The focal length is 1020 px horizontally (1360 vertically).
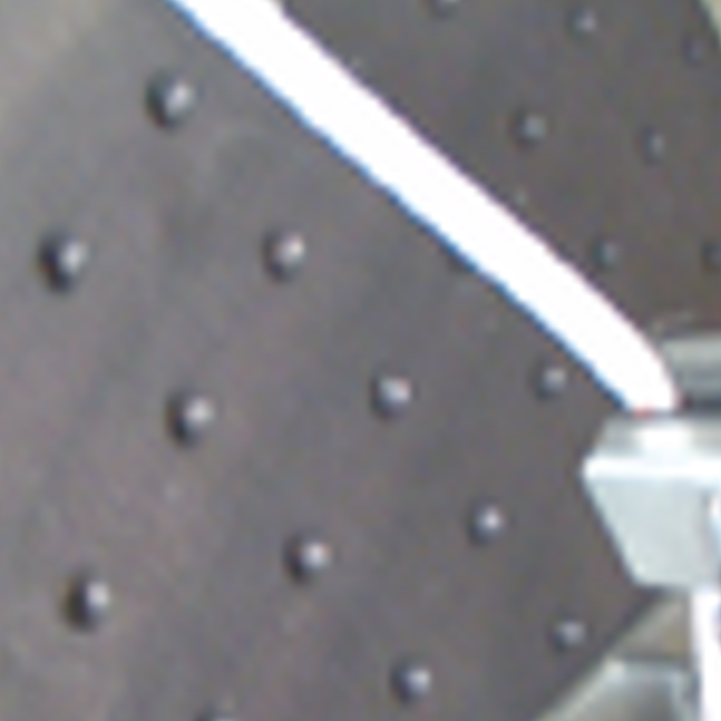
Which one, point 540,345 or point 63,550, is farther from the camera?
point 540,345

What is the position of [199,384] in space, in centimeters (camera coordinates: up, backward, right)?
(-0.3, -14.8, -2.3)

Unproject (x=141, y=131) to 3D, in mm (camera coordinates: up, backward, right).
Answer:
(25, -146, -32)

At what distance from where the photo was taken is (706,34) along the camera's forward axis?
0.221 meters

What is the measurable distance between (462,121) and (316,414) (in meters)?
0.050

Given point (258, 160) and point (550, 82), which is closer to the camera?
point (258, 160)

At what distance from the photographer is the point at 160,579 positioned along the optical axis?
142 mm

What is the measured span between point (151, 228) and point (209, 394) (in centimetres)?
2.0

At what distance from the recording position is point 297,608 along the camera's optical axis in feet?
0.503

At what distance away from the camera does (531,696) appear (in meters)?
0.177

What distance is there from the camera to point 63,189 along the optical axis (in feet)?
0.455

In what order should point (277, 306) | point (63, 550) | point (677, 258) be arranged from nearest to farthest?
point (63, 550) < point (277, 306) < point (677, 258)

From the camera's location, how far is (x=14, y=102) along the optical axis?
13.6cm

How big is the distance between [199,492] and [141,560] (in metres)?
0.012

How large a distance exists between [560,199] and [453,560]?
0.057 meters

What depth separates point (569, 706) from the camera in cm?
18.0

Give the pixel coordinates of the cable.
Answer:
(345,131)

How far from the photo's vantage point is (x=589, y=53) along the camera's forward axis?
0.199m
